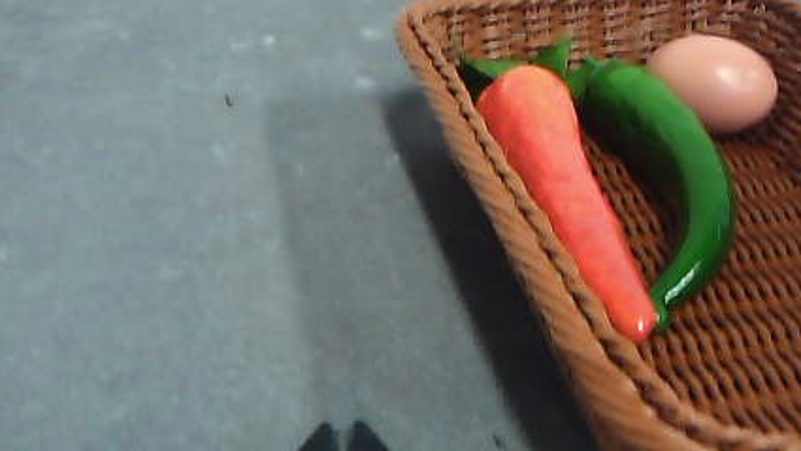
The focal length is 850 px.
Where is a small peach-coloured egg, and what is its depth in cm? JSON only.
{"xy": [715, 82], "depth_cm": 38.9}
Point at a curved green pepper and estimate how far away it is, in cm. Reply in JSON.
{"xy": [675, 165], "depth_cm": 34.5}
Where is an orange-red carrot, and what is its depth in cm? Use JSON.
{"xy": [570, 187], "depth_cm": 31.6}
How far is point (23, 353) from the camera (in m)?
0.305
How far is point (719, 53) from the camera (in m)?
0.395
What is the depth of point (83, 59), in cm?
52.1
